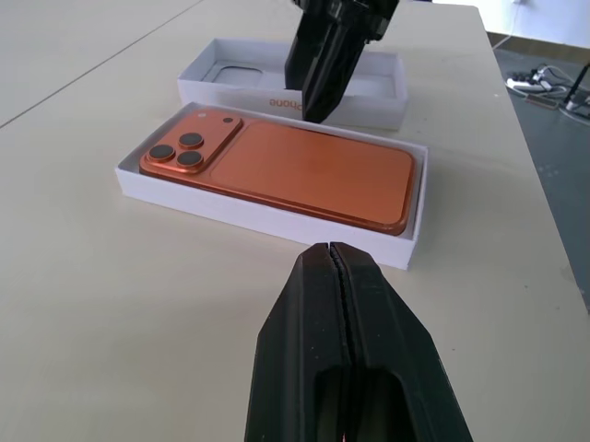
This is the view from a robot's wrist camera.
Operator: Tell me the distance from the viewpoint to point (311, 118). No need to be exact. Spell it out.
Robot: Two hundred fifty-five millimetres
Operator: Say how far point (311, 118) is from point (301, 228). No need to be exact. Spell it out.
Robot: One hundred one millimetres
Operator: Tell me the distance from the viewpoint to point (188, 226). No need to be exact. Spell it out.
Robot: Two hundred twelve millimetres
Operator: How far does point (415, 282) sit from point (188, 226)? No need to be exact. Spell it out.
Robot: One hundred thirty millimetres
Operator: Guess how far point (249, 228) is from the lens. No need to be exact. Spell it out.
Robot: Two hundred eight millimetres
Operator: Can you tell how far point (235, 204) is from the camera? No need to be exact. Spell it out.
Robot: One hundred ninety-four millimetres
Operator: How much is the distance from point (192, 165) to point (249, 228)? No need to be exact. Spell it out.
Robot: Forty-seven millimetres
Operator: Find the depth of point (192, 165). No need to be exact. Spell it out.
Robot: Two hundred one millimetres
